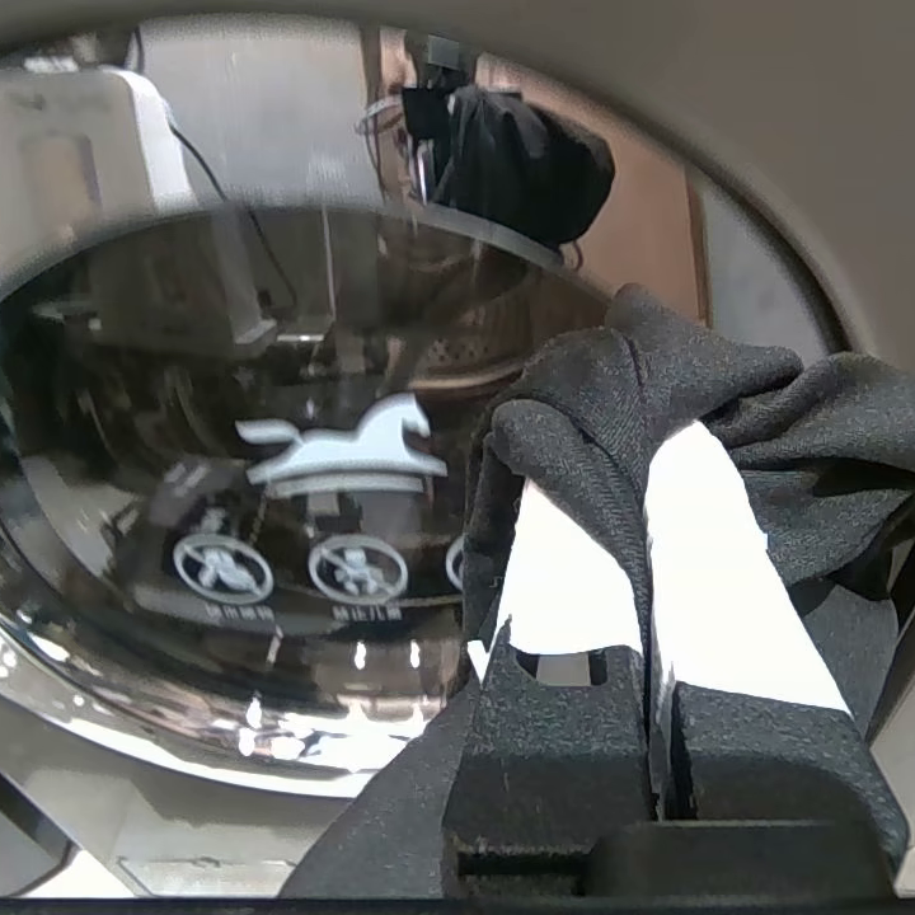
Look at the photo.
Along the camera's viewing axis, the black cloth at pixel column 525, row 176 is 30.1cm out.
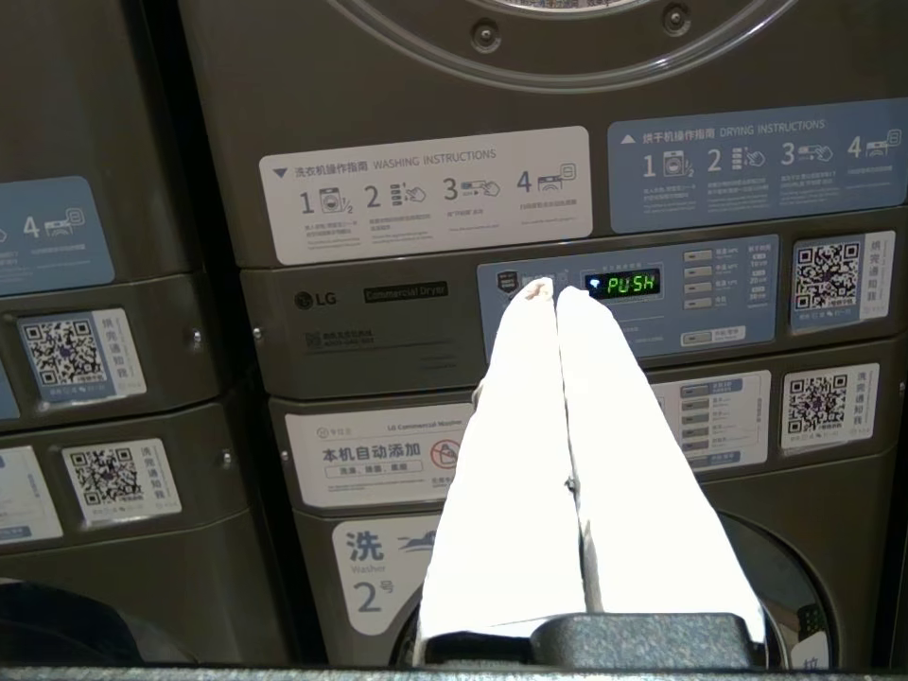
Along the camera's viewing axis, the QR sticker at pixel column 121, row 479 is 61.6cm out.
